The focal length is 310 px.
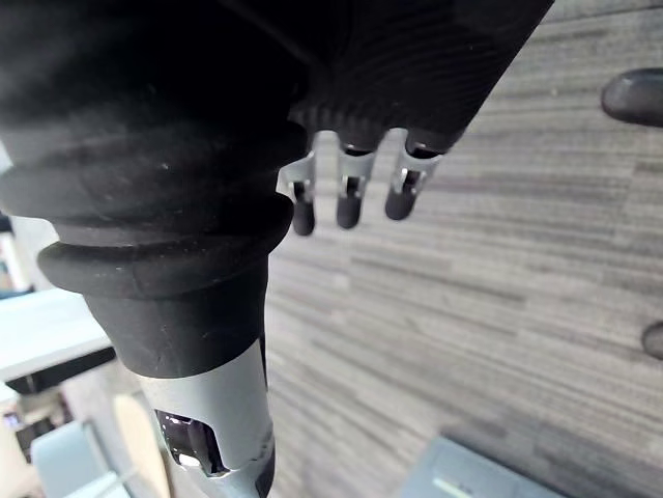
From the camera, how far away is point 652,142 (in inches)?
15.99

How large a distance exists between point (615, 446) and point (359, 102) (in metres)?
0.728

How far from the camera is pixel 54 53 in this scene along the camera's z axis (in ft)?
0.128

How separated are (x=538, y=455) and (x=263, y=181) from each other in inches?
30.85

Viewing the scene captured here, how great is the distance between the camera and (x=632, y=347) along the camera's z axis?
469 millimetres

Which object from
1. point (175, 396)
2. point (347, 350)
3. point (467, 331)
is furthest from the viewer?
point (347, 350)

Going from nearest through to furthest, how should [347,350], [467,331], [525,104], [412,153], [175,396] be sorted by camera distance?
[175,396] → [412,153] → [525,104] → [467,331] → [347,350]

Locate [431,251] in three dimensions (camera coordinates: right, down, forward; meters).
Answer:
(0.221, -0.020, 0.642)

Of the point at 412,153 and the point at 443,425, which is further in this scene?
the point at 443,425

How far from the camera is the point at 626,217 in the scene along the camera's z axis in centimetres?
44.2

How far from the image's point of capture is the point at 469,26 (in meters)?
0.065

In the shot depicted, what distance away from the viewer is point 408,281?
696 millimetres

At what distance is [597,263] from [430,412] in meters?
0.470

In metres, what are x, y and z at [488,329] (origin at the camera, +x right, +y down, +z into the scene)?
(0.318, 0.131, 0.605)

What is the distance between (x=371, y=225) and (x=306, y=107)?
659mm

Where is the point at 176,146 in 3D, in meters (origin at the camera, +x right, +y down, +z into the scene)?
(-0.022, -0.017, 0.047)

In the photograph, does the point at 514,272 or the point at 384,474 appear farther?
the point at 384,474

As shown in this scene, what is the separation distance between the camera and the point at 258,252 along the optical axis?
63mm

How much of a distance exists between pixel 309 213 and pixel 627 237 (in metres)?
0.527

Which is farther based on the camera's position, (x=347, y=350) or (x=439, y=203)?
(x=347, y=350)

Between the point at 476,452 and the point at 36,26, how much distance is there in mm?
851

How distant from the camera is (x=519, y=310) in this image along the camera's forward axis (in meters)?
0.561

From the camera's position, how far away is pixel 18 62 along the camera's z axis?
38 mm
